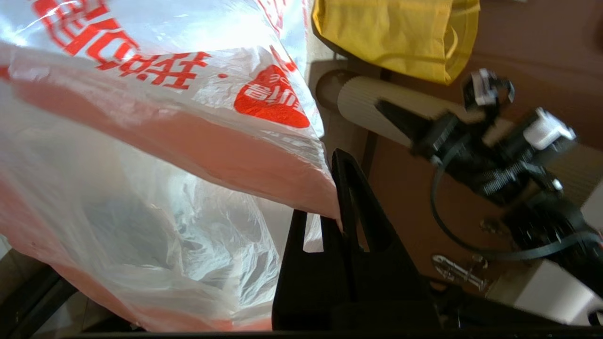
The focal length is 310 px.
| the spot at pixel [485, 64] z distance from camera | 84.6cm |
| the spot at pixel [393, 41] camera range | 69.7cm |
| camera range to the spot at pixel [404, 204] | 126.8cm |
| lens-to-spot at pixel [442, 194] distance | 109.1cm |
| the spot at pixel [375, 174] depth from viewpoint | 136.0cm |
| depth of the spot at pixel [364, 144] | 132.3cm |
| distance from camera to the spot at pixel [527, 67] | 78.5cm |
